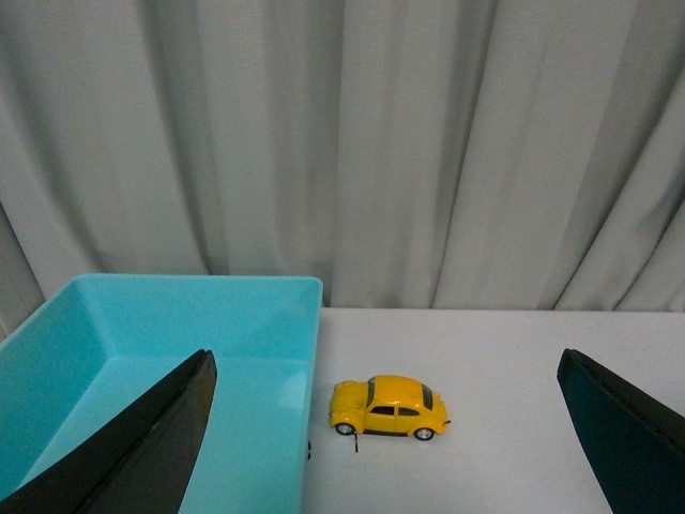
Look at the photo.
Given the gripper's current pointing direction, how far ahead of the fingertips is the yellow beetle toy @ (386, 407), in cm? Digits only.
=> 17.7
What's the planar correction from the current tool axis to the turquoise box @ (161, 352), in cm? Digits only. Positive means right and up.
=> -20.2, -24.1
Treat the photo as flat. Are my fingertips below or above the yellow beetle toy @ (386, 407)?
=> above
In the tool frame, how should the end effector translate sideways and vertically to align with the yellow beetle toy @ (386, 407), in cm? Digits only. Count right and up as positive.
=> +3.0, -22.0
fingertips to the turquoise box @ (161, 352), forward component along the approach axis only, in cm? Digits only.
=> 26.9
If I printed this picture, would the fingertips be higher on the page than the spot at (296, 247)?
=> no
